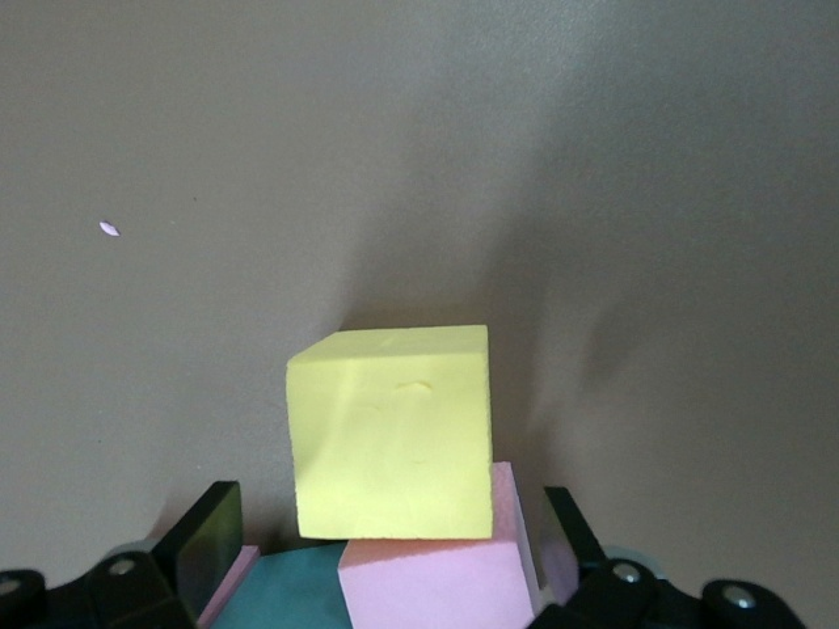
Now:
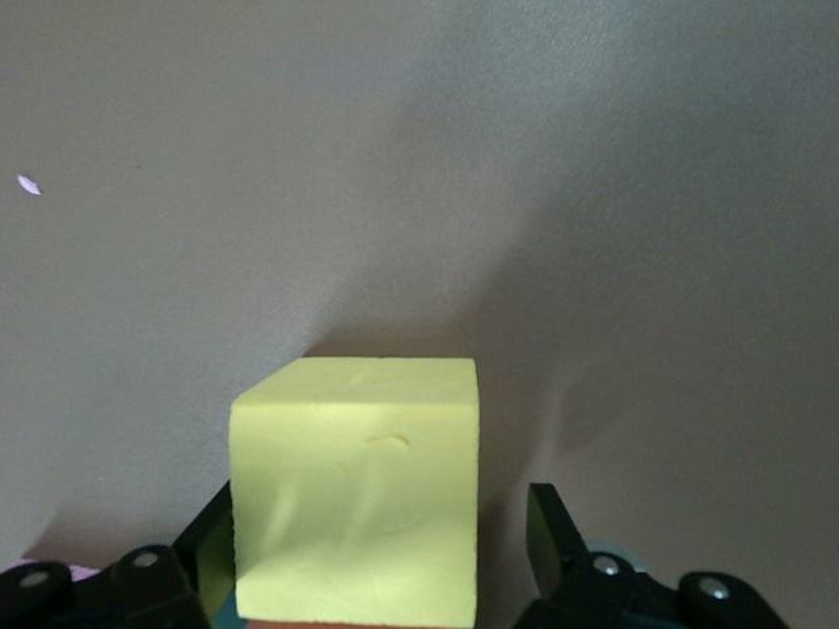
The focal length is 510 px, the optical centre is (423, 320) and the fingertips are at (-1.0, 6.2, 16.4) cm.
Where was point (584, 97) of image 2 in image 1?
[562, 77]
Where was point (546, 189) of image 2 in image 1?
[540, 162]
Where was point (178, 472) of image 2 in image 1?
[262, 452]
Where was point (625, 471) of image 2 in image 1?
[645, 398]
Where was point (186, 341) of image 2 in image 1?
[253, 339]
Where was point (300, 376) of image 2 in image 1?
[341, 343]
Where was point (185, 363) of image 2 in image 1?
[255, 359]
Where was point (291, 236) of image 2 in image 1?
[329, 237]
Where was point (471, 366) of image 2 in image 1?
[483, 328]
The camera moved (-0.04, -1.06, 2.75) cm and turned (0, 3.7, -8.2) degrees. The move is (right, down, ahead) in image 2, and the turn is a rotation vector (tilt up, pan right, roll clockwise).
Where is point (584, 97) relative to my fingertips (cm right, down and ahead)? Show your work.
Same point in image 1: (562, 77)
Lens distortion: small
With the camera's turn undone = (562, 77) rotated by (0, -3.7, 8.2) degrees = (560, 101)
Shift in x = 560 - 584 = -24 px
Pixels from centre = 560 - 423 = 137 px
Depth = (focal length · move right - pixels from centre · move ahead) / shift = (510 · (-0.04) - 137 · 2.75) / (-24) = (-20.4 - 376.75) / (-24) = -397.15 / (-24) = 16.5 cm
Right of the camera = (x - centre x) · depth / focal length = (584 - 423) · 16.5 / 510 = 5.2 cm
Down from the camera = (y - centre y) · depth / focal length = (97 - 320) · 16.5 / 510 = -7.2 cm
From the fingertips = (right, down, depth) - fingertips = (5.2, -7.2, 16.5) - (-1.0, 6.2, 16.4) = (6.2, -13.4, 0.1) cm
Would the fingertips close on that exact spot? no
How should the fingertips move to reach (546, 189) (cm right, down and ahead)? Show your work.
Same point in image 1: (540, 162)
Lens distortion: small
With the camera's turn undone = (540, 162) rotated by (0, -3.7, 8.2) degrees = (527, 180)
Shift in x = 527 - 546 = -19 px
Pixels from centre = 527 - 423 = 104 px
Depth = (focal length · move right - pixels from centre · move ahead) / shift = (510 · (-0.04) - 104 · 2.75) / (-19) = (-20.4 - 286) / (-19) = -306.4 / (-19) = 16.1 cm
Right of the camera = (x - centre x) · depth / focal length = (546 - 423) · 16.1 / 510 = 3.9 cm
Down from the camera = (y - centre y) · depth / focal length = (189 - 320) · 16.1 / 510 = -4.1 cm
From the fingertips = (right, down, depth) - fingertips = (3.9, -4.1, 16.1) - (-1.0, 6.2, 16.4) = (4.9, -10.3, -0.3) cm
Would the fingertips close on that exact spot? no
